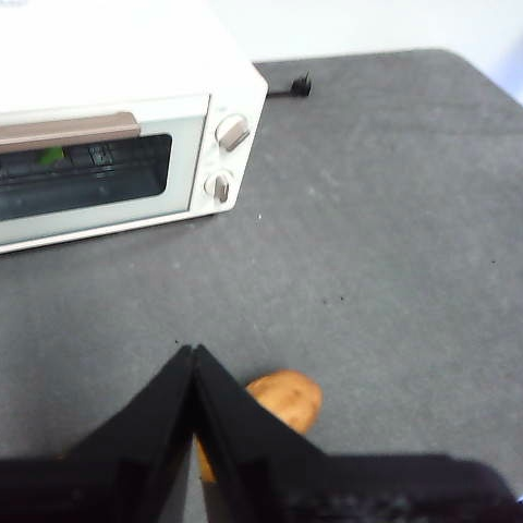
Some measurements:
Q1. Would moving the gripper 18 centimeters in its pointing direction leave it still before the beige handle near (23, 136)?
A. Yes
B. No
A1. A.

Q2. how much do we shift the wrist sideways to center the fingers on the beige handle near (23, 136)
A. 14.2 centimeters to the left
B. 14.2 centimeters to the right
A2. A.

